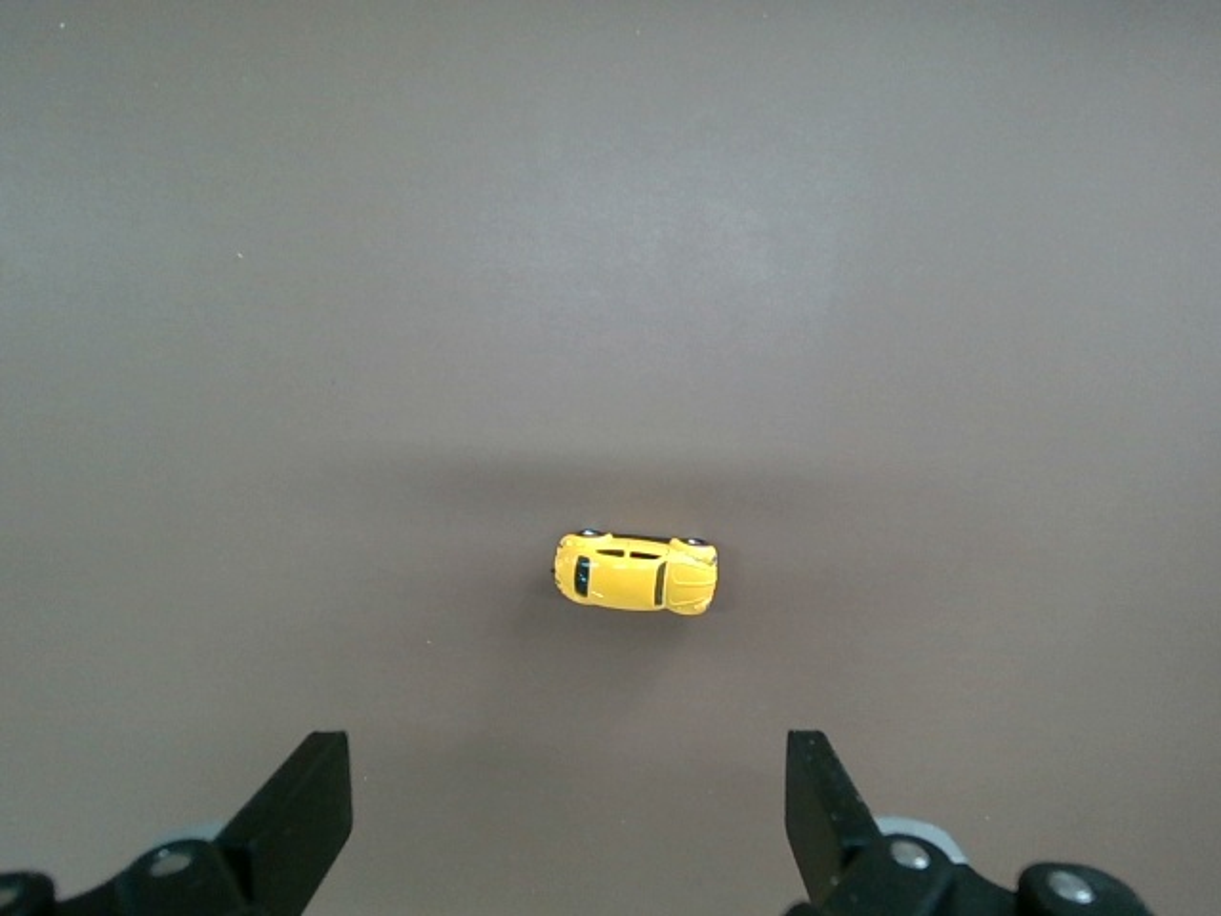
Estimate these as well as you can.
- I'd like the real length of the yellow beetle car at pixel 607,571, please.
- 4.1 inches.
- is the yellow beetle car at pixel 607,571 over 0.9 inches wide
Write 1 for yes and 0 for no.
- 1
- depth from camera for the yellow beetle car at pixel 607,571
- 18.1 inches.
